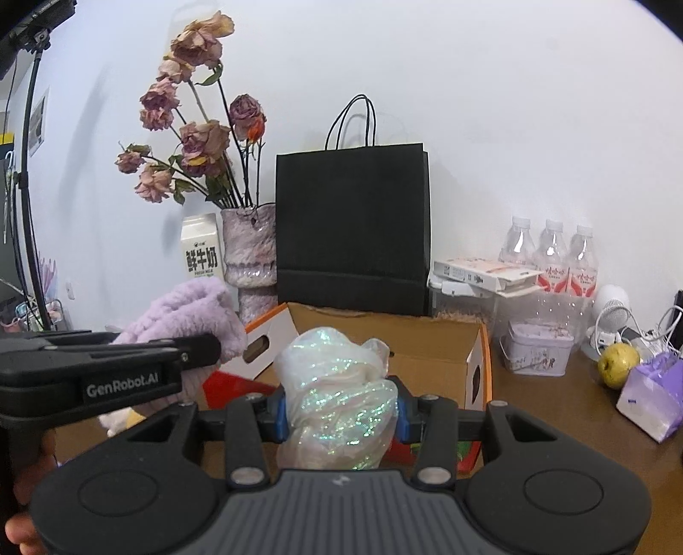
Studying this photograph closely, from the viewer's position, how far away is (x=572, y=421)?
0.30m

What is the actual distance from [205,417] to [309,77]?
2.101ft

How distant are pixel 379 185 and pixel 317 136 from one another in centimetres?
21.3

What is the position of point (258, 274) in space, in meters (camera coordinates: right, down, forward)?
(-0.149, -0.059, 0.548)

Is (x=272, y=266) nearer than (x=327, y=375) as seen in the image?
No

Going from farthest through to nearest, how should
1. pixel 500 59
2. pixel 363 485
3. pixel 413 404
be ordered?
pixel 500 59 → pixel 413 404 → pixel 363 485

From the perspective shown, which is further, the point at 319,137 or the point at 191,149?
the point at 319,137

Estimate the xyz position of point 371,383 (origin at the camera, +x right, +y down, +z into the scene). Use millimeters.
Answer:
(11, 27, 113)

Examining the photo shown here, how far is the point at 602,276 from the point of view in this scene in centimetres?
43.3

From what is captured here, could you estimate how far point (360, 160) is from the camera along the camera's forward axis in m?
0.43

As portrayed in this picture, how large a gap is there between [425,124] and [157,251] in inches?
30.21

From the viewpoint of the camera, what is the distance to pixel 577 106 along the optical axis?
0.35m

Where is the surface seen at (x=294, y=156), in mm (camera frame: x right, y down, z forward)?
(-78, -246, 471)

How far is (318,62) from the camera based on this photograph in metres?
0.48

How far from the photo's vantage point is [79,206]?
89.9 cm

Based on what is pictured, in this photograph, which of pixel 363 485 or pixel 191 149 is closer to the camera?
pixel 363 485

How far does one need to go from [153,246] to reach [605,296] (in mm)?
1083

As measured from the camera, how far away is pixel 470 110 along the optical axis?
434 mm

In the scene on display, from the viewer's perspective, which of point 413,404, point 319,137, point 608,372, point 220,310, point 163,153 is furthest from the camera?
point 163,153

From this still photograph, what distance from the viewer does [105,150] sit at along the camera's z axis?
0.76 m

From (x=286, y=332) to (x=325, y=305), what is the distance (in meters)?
0.08

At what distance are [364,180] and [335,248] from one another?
117 mm

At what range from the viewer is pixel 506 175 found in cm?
45.3
